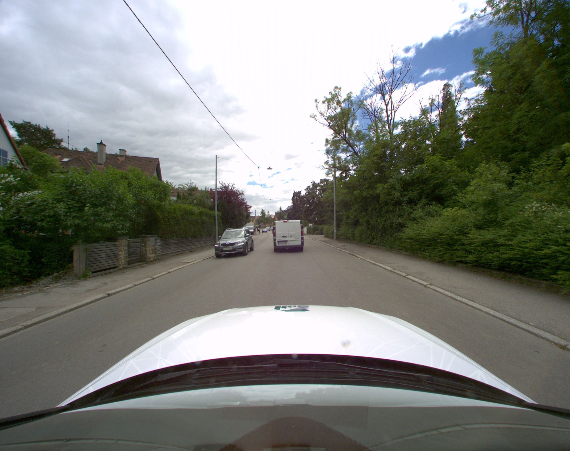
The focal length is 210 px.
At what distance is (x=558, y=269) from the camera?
4408 millimetres

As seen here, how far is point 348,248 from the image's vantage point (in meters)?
14.3

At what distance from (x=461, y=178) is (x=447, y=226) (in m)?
3.73

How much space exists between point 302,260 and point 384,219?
237 inches

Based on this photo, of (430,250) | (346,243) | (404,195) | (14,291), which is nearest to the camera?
(14,291)

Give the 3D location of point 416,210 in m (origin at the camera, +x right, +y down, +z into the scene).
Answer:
(6.27, -0.66, 10.49)

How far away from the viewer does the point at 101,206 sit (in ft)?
28.5

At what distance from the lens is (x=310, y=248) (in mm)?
15097

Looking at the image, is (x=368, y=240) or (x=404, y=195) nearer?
(x=404, y=195)

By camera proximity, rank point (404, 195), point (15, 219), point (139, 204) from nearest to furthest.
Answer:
point (15, 219) → point (139, 204) → point (404, 195)

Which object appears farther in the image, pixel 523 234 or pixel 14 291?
pixel 14 291

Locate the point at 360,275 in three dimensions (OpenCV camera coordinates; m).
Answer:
(2.19, 1.54, 6.52)

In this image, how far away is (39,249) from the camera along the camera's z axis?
21.5 feet

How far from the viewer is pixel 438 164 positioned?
10297 millimetres

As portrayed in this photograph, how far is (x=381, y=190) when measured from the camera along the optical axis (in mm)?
11284

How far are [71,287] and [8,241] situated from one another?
2160 mm

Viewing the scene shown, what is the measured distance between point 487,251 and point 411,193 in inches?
216

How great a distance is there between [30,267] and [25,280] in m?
0.40

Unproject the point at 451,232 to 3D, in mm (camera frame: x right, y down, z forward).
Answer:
(5358, 268, 7052)

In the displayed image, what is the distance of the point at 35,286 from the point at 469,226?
12461 millimetres

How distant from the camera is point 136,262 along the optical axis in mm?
9581

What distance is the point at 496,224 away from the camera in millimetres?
5911

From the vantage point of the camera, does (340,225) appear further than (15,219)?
Yes
